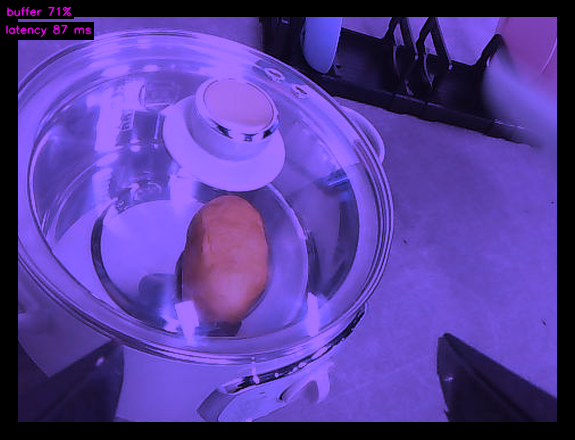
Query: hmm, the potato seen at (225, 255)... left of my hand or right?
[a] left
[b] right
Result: a
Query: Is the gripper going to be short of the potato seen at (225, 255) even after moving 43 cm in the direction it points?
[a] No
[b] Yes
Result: a
